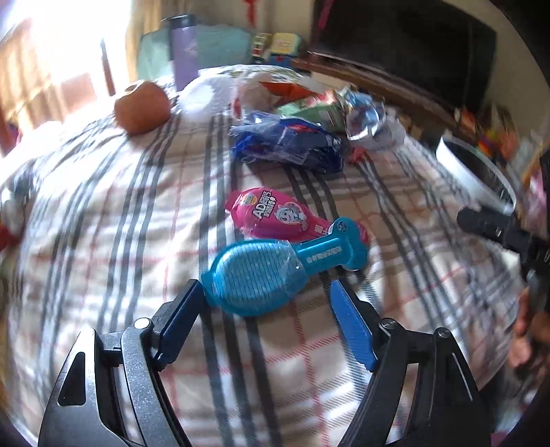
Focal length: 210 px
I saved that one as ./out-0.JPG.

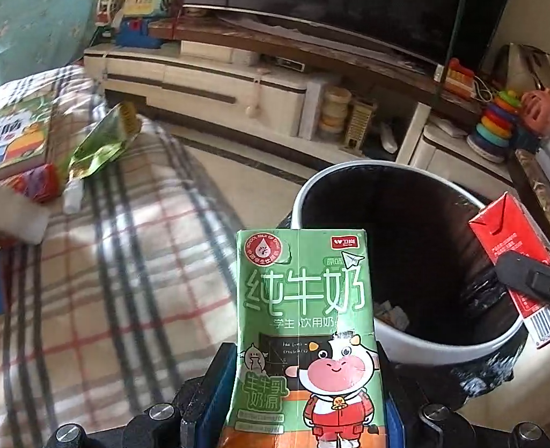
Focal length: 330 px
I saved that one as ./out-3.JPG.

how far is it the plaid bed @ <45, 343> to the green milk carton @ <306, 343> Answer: Best guess: 0.159m.
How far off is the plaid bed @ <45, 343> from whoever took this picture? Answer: Roughly 0.150m.
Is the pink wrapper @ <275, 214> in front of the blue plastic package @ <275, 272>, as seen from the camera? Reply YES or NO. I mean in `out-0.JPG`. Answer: NO.
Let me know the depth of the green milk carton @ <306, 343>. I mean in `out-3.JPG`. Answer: Approximately 0.091m.
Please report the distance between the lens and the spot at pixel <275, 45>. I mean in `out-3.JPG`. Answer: Its depth is about 0.985m.
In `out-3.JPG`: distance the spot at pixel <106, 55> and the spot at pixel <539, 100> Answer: Somewhere around 1.682m.
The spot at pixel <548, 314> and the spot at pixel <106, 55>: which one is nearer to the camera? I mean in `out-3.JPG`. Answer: The spot at pixel <548, 314>, I think.
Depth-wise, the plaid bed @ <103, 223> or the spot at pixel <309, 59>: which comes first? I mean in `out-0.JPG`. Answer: The closer one is the plaid bed @ <103, 223>.
